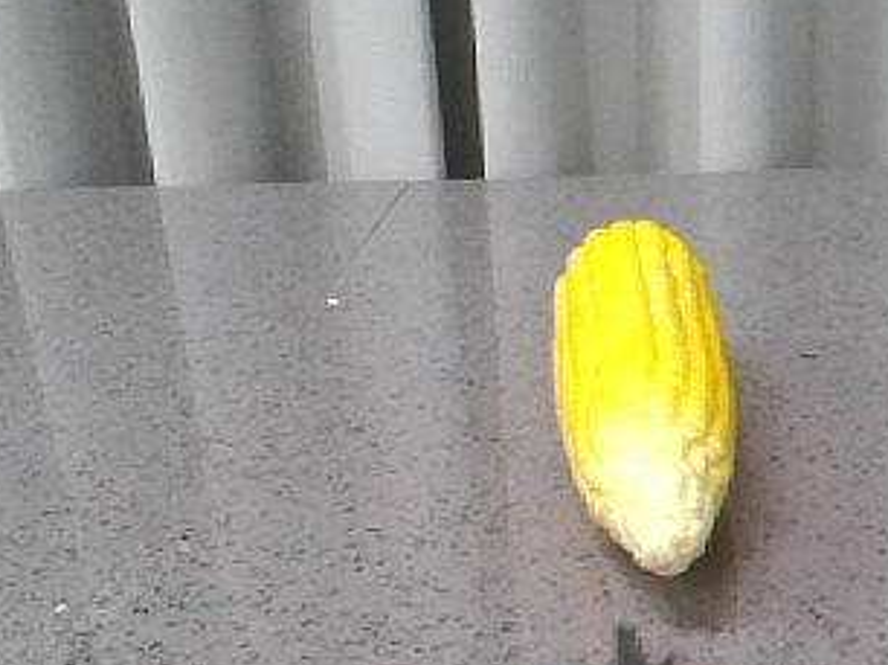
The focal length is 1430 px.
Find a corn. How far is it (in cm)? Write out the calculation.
Position in the image: (639, 349)
Edges: (558, 397), (735, 397)
Size in the image = 735 - 558 = 177 px
Physical size ≈ 4.6 cm
Depth = focal length × physical size / size in the image = 1430 × 4.6 / 177 = 37.2 cm
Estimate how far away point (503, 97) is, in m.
0.73
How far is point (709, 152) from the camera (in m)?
0.73
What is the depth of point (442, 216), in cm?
68.0
